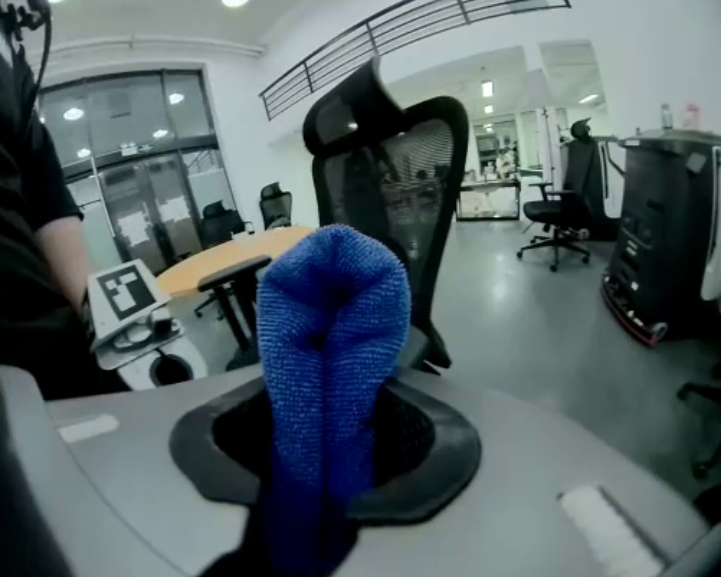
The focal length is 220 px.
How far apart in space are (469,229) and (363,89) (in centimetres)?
303.0

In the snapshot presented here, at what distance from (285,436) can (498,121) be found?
17.808 ft

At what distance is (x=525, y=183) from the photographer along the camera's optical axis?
2.488 meters

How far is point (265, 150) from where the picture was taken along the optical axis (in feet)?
13.240

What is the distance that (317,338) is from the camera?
0.268 feet

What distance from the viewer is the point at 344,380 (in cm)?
7.7

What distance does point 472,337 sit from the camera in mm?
1270

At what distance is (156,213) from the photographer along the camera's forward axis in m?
2.804

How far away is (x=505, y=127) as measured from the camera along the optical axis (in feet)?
10.686

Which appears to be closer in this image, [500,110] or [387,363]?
[387,363]

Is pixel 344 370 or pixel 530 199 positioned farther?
pixel 530 199

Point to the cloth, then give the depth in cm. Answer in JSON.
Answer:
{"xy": [331, 367], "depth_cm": 7.9}

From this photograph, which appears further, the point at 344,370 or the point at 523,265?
the point at 523,265

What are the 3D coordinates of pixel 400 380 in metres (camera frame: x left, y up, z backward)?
(-0.016, -0.036, -0.085)

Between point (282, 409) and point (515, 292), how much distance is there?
1.884m

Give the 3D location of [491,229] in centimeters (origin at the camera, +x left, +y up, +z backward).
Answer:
(-179.6, 73.8, -270.1)

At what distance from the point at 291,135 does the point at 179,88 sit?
9.057ft

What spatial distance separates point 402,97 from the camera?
3.072 metres
